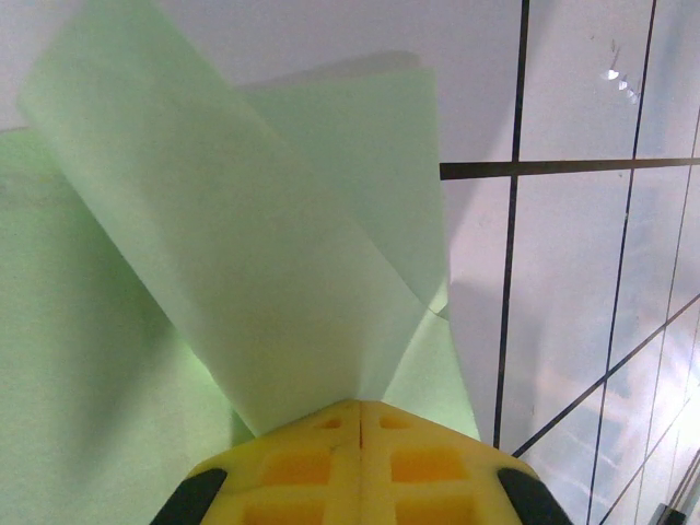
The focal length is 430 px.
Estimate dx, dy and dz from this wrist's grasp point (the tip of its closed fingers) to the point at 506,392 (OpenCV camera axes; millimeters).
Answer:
(51, 8, 48)

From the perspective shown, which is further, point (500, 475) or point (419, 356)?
point (419, 356)

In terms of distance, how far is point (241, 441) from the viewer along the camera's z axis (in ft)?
0.252

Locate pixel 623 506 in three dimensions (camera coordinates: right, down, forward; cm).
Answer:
(17.8, 15.6, 27.6)

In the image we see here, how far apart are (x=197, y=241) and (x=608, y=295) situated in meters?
0.190

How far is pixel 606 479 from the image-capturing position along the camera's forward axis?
0.239 metres

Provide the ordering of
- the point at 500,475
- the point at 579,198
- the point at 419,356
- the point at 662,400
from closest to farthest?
the point at 500,475 < the point at 419,356 < the point at 579,198 < the point at 662,400

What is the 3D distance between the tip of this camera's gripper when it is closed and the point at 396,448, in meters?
0.024

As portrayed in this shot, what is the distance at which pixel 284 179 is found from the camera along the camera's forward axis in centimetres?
7.2

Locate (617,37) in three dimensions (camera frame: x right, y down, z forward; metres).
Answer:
(0.096, -0.081, 0.153)

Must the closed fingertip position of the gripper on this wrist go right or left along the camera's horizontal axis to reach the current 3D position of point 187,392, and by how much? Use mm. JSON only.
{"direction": "left", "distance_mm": 27}

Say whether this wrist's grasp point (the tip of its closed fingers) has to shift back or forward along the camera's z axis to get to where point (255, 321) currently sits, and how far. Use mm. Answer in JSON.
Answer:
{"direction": "back", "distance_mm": 20}

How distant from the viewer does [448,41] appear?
0.314 feet

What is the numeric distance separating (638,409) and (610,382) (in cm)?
7.0

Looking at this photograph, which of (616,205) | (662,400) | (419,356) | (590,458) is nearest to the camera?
(419,356)

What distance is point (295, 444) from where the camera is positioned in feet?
0.235

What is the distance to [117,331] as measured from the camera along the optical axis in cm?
6.0

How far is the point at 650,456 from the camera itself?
304 mm

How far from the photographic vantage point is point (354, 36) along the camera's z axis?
79 mm

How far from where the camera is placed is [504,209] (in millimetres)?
122

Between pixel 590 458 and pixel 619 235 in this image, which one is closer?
pixel 619 235

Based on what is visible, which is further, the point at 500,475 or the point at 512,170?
the point at 512,170

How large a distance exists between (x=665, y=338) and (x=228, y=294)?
307 millimetres

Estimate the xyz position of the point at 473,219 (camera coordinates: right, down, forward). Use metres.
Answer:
(0.033, -0.012, 0.113)

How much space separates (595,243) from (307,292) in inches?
5.56

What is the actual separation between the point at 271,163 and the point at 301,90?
14mm
